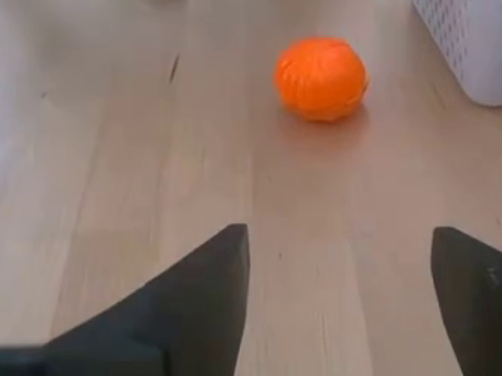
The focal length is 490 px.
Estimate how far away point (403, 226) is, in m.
0.238
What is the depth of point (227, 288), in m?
0.082
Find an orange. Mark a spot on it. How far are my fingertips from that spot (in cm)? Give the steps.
Where the fingertips would meet: at (347, 254), depth ≈ 10.9 cm
Orange: at (319, 72), depth ≈ 26.4 cm
Ahead = object depth - fingertip depth = 26.4 - 10.9 = 15.5 cm
Right of the fingertips ≈ 0.0 cm
Down from the fingertips ≈ -7.2 cm
Straight-line distance = √(ahead² + right² + down²) = √(15.5² + 0.0² + (-7.2)²) = 17.1 cm
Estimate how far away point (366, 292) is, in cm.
21.9
